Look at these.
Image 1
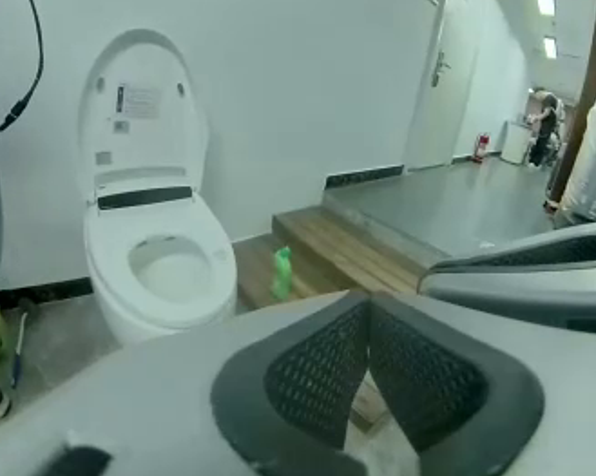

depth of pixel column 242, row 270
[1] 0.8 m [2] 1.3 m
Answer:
2
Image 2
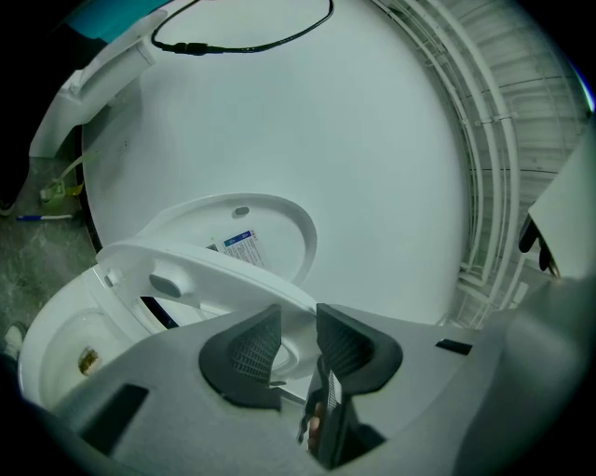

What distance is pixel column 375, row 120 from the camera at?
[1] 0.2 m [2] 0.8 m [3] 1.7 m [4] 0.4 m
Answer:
4
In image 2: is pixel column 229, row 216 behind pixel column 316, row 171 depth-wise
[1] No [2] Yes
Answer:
1
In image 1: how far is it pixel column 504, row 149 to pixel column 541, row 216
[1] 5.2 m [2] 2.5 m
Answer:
2
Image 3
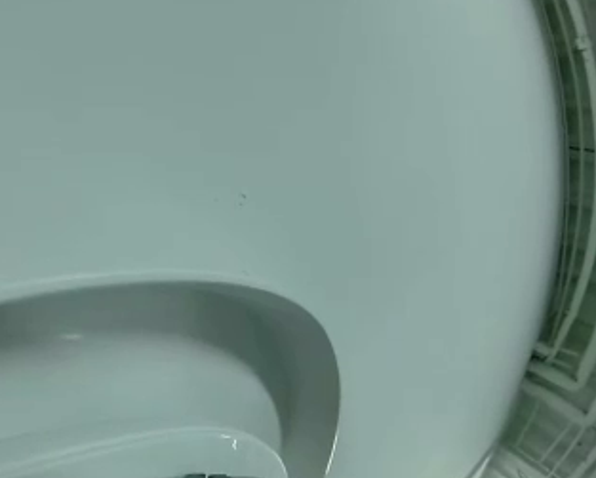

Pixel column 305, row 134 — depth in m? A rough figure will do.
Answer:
0.2 m
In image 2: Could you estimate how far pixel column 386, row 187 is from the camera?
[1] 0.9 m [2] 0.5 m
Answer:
2
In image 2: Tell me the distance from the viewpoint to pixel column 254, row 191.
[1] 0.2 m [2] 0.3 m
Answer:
2
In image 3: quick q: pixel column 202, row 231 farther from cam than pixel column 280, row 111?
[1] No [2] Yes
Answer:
1
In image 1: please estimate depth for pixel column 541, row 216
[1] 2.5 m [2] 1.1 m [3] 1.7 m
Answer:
3
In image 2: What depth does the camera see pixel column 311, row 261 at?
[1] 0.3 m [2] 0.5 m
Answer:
2
